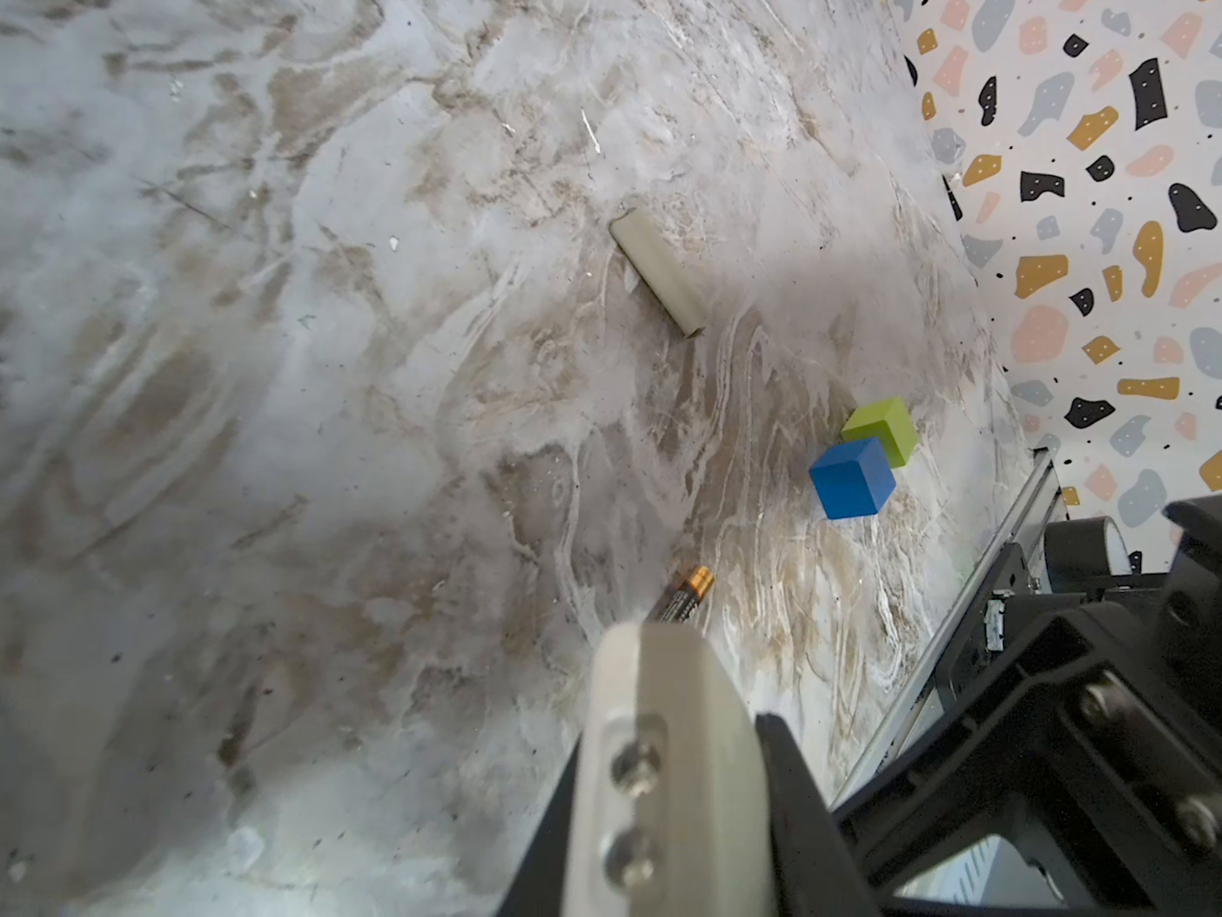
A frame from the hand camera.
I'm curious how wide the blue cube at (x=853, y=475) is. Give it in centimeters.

4.0 cm

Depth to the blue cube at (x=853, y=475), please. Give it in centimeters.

30.5 cm

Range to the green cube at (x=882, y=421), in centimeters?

33.4 cm

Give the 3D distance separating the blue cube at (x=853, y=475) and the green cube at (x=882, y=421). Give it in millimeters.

46 mm

